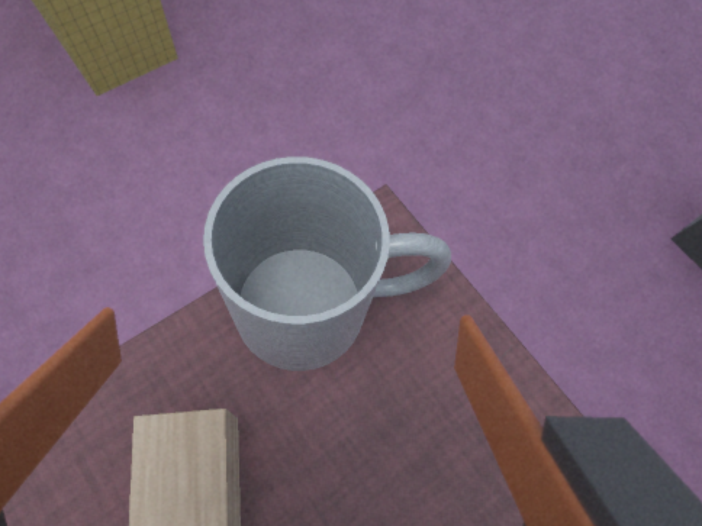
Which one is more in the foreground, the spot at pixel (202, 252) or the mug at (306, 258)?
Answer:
the mug at (306, 258)
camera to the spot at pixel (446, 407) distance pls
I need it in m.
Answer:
around 0.267 m
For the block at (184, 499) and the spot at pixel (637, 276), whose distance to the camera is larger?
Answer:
the spot at pixel (637, 276)
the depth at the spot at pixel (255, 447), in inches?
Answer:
around 9.8 in
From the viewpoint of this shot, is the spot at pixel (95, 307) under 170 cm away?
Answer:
yep
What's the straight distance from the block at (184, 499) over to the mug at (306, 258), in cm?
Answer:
around 14.4 cm
